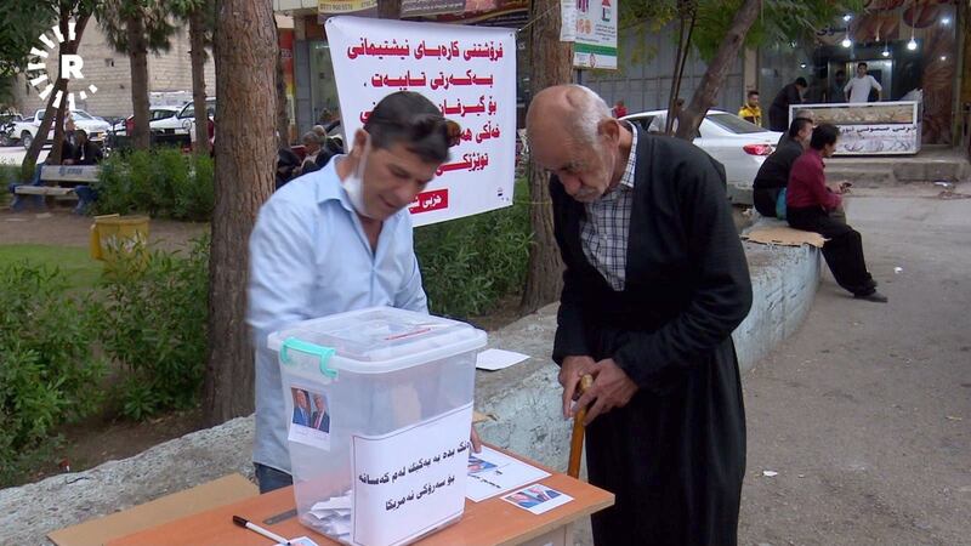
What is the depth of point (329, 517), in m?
1.647
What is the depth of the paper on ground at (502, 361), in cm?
398.0
